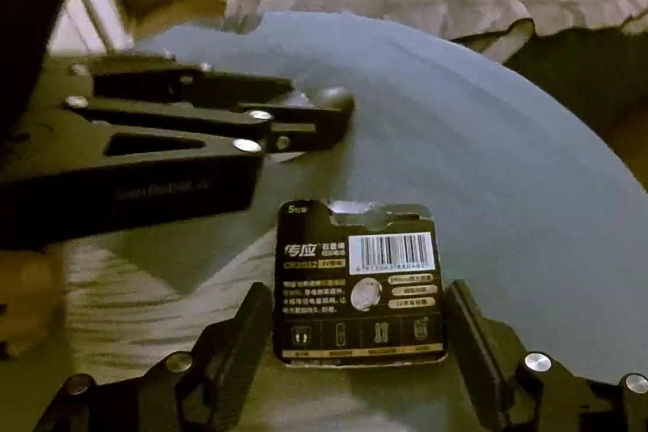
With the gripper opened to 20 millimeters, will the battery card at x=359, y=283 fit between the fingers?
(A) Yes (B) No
(B) No
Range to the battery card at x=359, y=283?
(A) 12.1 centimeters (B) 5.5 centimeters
(A) 12.1 centimeters
